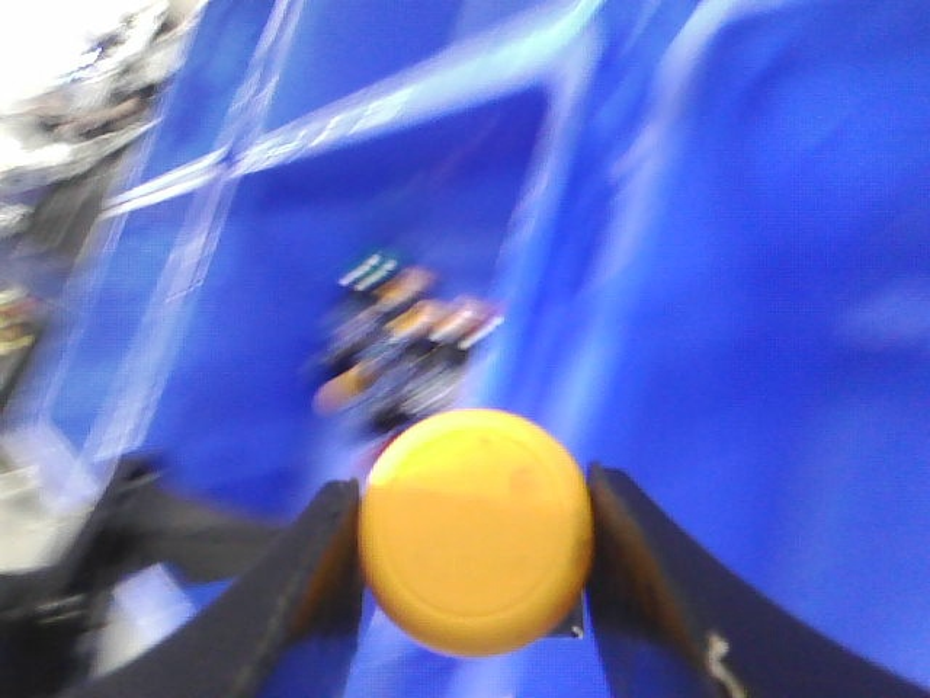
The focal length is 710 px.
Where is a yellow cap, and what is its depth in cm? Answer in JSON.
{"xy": [475, 537], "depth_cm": 10.2}
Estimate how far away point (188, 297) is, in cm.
60.3
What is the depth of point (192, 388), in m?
0.604
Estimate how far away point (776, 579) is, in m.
0.309
